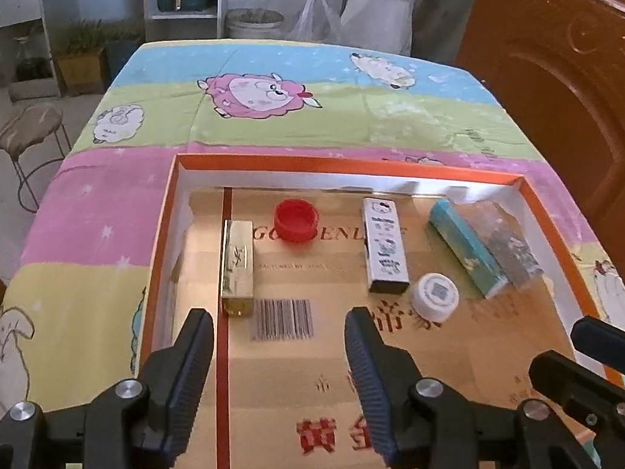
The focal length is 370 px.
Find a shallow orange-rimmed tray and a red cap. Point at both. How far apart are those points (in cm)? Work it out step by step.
Shallow orange-rimmed tray: at (280, 452), depth ~ 16.0 cm
Red cap: at (297, 217), depth ~ 25.9 cm
Gap in the image plane ~ 11.9 cm
Depth gap = 25.9 - 16.0 = 9.9 cm
Straight-line distance = sqrt(gap in the image plane**2 + depth gap**2) = sqrt(11.9**2 + 9.9**2) = 15.5 cm
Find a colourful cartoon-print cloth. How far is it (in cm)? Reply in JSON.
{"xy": [66, 332], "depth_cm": 18.7}
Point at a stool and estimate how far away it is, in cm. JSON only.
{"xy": [35, 122], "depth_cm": 96.3}
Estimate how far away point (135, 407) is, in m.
0.072
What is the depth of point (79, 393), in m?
0.165
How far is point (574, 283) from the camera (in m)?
0.219
